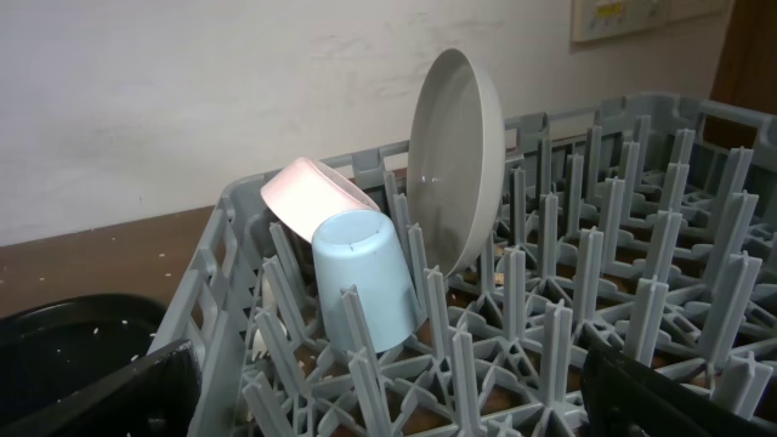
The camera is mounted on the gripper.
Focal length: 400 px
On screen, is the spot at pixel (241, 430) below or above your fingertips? below
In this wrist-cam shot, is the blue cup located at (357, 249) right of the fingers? no
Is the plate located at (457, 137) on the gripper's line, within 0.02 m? no
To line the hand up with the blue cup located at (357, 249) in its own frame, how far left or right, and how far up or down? left by 0.019 m; down by 0.052 m
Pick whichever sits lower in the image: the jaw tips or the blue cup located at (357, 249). the jaw tips
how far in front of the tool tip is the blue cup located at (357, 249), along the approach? approx. 0.149 m
